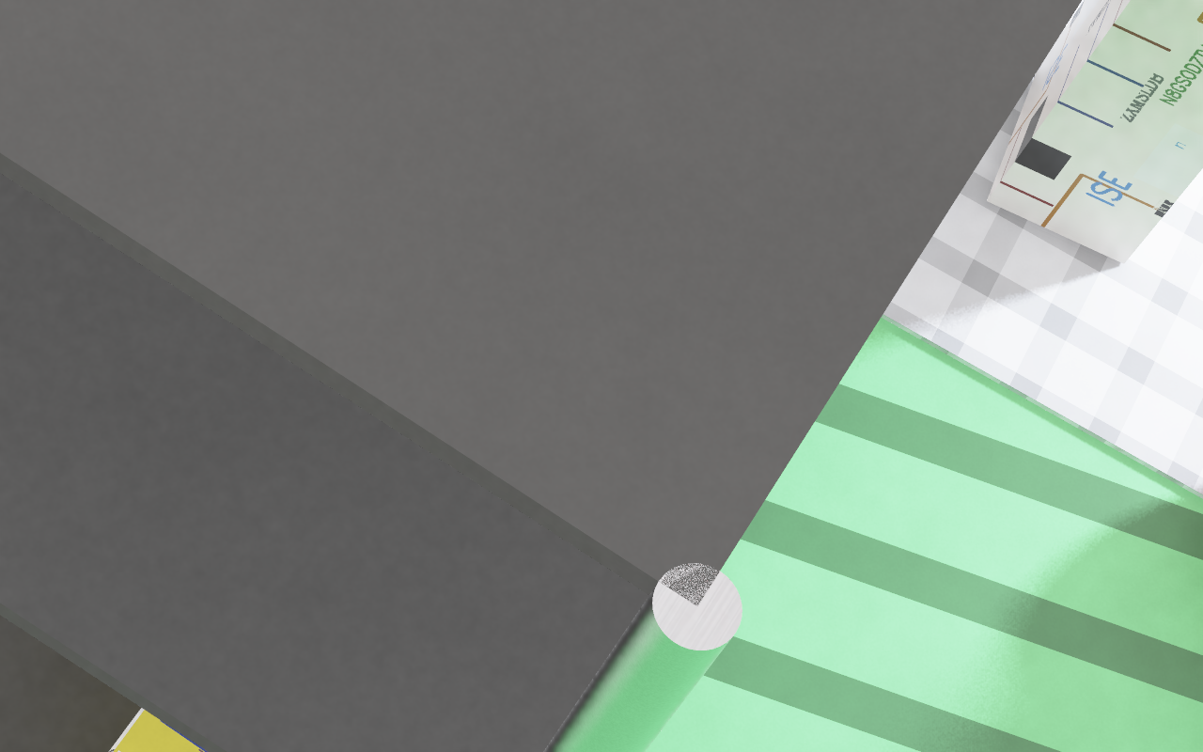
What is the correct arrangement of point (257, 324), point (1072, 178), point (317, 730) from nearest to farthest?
1. point (257, 324)
2. point (317, 730)
3. point (1072, 178)

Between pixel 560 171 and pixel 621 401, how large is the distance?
3.4cm

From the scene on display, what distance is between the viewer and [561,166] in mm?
497

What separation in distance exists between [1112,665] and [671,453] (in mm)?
547

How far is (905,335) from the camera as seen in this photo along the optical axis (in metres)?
1.036

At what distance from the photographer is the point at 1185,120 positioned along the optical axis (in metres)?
0.985

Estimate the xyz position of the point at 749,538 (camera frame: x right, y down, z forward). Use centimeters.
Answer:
(4.0, 4.4, 100.2)

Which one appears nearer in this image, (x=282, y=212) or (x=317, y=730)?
(x=282, y=212)

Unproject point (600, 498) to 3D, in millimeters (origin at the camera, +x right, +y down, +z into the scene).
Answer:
(0, 16, 479)

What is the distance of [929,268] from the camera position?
1.044m

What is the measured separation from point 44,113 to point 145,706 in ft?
0.538

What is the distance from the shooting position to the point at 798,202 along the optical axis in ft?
1.649

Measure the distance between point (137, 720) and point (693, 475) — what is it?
0.919 ft

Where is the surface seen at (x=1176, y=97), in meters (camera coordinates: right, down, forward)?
(0.151, -0.073, 0.977)

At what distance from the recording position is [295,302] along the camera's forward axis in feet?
1.578

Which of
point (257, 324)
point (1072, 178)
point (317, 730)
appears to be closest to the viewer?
point (257, 324)

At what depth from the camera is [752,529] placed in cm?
100.4

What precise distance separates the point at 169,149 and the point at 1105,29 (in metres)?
0.522

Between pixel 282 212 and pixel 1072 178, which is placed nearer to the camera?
pixel 282 212

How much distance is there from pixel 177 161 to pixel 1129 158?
56.2 cm

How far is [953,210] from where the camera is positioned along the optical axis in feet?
3.454

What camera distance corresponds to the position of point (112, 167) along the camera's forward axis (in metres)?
0.483

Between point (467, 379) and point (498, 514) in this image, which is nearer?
point (467, 379)
